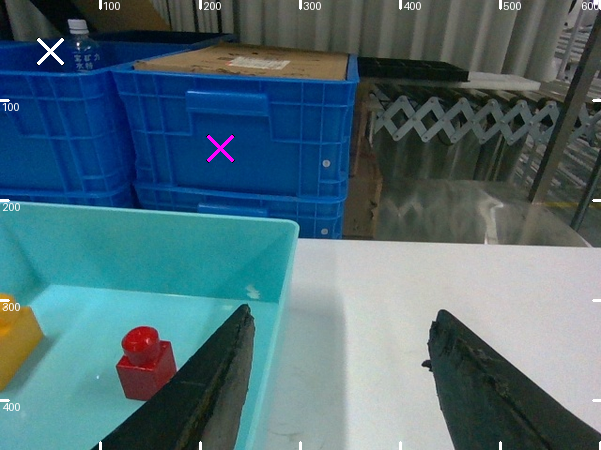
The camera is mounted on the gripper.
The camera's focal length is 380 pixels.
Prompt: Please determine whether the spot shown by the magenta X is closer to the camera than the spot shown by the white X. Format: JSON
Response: {"answer": true}

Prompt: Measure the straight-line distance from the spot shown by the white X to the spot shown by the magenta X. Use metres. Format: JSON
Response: {"answer_m": 0.585}

